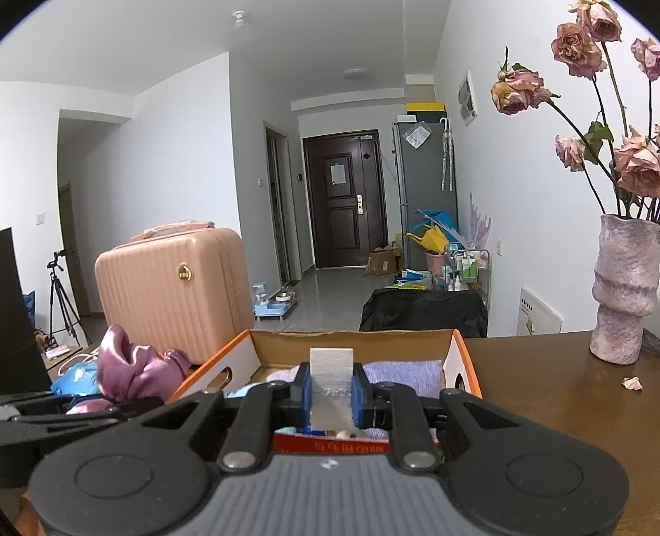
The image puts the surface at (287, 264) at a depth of 3.87 meters.
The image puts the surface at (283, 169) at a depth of 3.83 meters.
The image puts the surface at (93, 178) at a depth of 2.80 meters.
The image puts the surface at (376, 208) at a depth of 4.49 meters.
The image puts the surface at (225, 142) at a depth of 2.43 meters.
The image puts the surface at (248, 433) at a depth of 0.07 meters.
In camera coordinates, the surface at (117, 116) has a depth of 2.34 meters.
